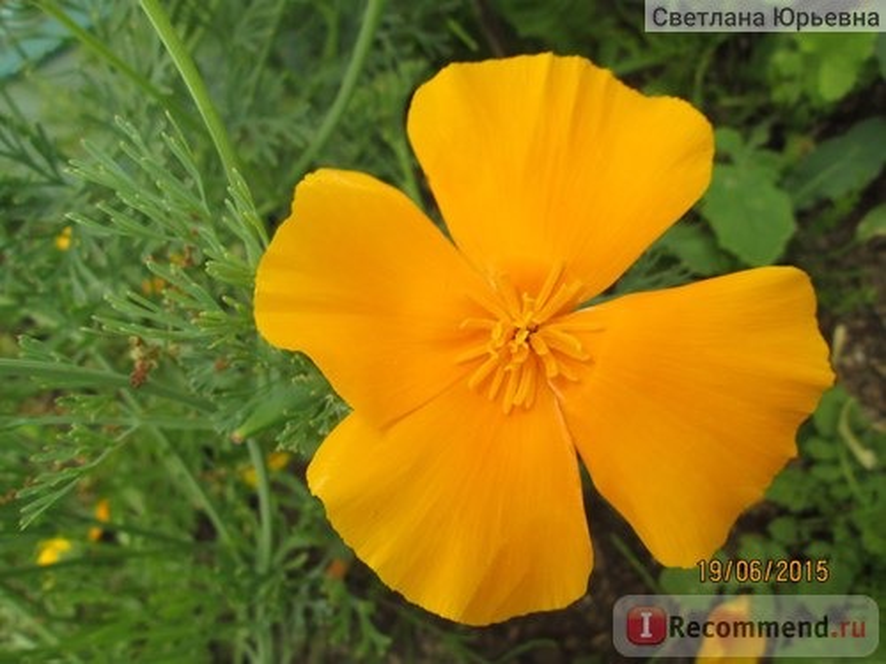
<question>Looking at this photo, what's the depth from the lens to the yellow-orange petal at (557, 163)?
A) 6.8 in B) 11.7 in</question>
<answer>A) 6.8 in</answer>
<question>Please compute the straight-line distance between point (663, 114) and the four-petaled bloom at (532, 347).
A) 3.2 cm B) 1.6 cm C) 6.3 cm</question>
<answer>A) 3.2 cm</answer>
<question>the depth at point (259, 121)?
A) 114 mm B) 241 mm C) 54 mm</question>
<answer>B) 241 mm</answer>
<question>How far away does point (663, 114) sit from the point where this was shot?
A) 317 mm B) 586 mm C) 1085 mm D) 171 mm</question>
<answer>D) 171 mm</answer>
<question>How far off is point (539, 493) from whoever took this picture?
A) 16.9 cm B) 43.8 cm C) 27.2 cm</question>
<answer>A) 16.9 cm</answer>
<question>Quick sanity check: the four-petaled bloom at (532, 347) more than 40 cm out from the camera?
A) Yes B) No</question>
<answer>B) No</answer>
